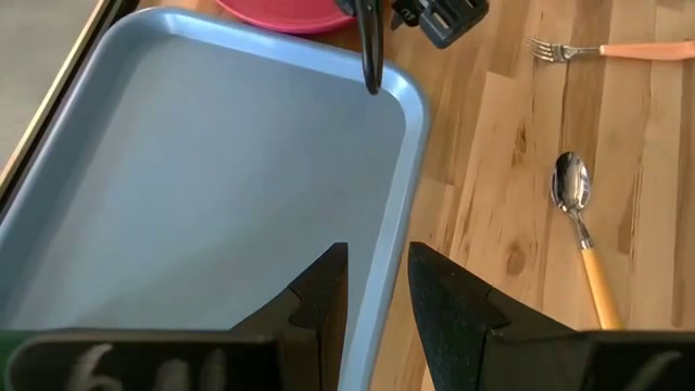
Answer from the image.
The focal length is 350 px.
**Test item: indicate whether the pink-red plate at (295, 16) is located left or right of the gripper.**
Left, as far as I can tell.

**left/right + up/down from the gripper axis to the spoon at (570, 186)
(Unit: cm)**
The gripper should go 21.2 cm right and 5.3 cm down.

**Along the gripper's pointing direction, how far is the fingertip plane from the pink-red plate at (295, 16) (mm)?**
Roughly 343 mm ahead of the tips.

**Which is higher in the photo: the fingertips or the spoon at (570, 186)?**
In the photo, the spoon at (570, 186) appears higher than the fingertips.

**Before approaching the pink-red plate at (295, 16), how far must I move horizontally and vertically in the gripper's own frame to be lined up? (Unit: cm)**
It's 7.2 cm left and 11.3 cm up.

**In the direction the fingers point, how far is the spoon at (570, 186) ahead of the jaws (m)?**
About 0.241 m along the axis.

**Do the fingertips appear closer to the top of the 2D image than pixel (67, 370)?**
Yes.

